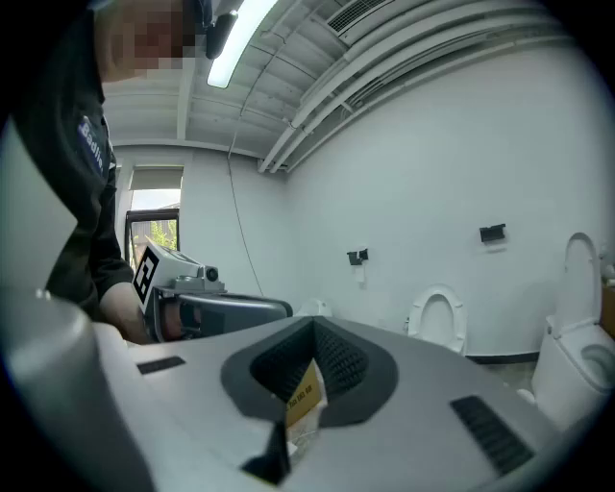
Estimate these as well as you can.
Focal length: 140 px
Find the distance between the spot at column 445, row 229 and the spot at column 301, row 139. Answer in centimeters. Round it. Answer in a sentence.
The distance of the spot at column 445, row 229 from the spot at column 301, row 139 is about 177 centimeters.
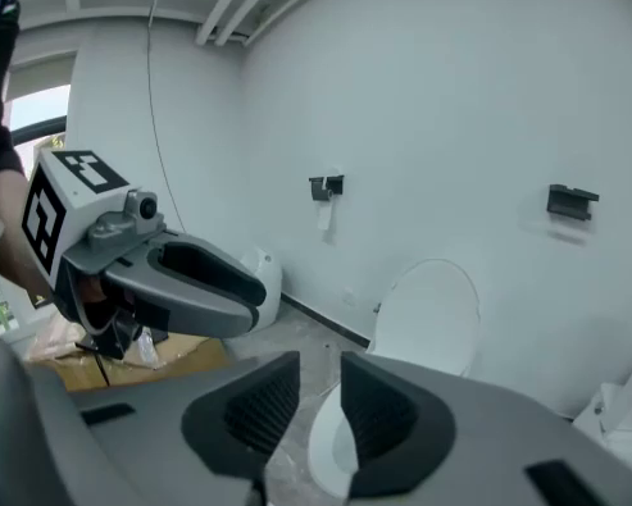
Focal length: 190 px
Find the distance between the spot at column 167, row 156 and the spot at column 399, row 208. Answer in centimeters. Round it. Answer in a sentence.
The distance of the spot at column 167, row 156 from the spot at column 399, row 208 is about 175 centimeters.
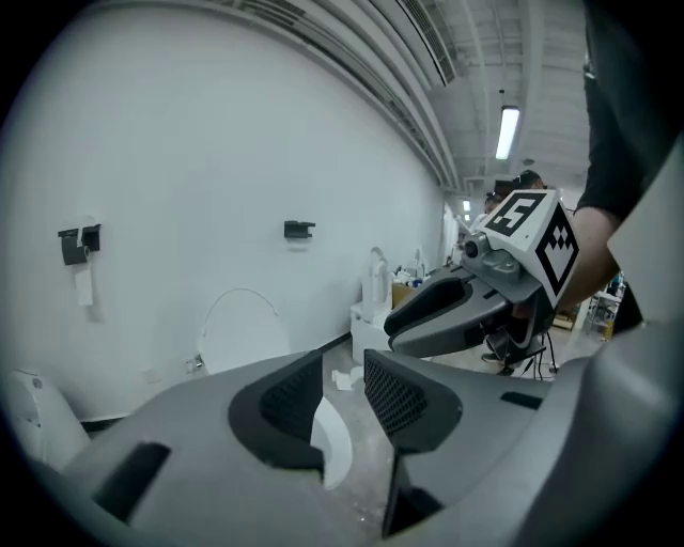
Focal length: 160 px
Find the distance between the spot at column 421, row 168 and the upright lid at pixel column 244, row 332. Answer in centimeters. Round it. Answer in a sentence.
The distance of the spot at column 421, row 168 from the upright lid at pixel column 244, row 332 is about 324 centimeters.
